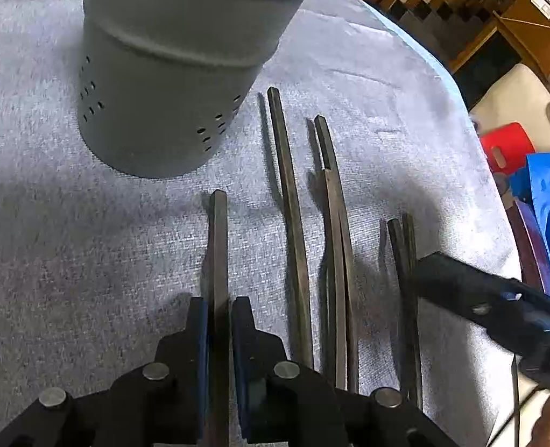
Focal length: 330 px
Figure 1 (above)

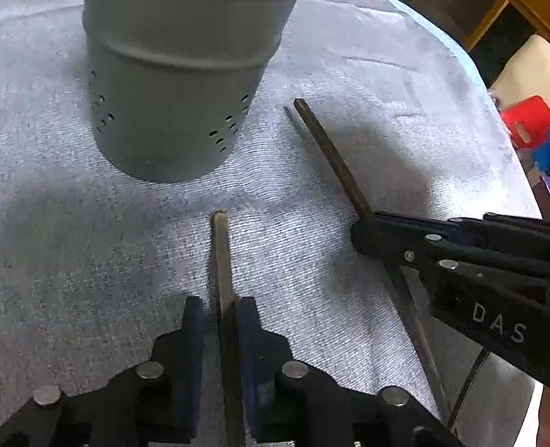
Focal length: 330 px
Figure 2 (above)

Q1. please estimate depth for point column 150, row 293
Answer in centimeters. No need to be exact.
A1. 12 cm

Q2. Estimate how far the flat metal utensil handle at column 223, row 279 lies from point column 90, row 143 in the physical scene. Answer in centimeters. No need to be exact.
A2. 9 cm

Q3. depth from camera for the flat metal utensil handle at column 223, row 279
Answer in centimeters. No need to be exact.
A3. 13 cm

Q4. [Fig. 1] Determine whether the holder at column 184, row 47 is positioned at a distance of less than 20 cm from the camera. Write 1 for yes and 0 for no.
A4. 1

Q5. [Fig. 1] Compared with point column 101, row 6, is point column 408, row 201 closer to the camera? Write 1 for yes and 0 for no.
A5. 0

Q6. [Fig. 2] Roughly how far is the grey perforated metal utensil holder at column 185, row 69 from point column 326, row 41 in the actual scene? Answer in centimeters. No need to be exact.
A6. 22 cm

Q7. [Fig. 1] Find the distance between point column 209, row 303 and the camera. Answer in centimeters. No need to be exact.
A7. 13 cm

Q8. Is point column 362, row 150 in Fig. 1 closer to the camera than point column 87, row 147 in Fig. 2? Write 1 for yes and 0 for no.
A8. 0

